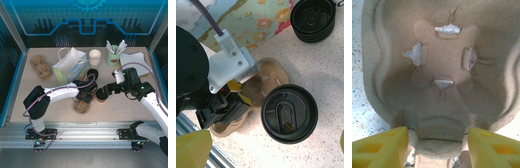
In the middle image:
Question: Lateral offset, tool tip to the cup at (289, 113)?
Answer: Right: 2.1 cm

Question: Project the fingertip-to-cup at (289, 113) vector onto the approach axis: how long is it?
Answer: 9.1 cm

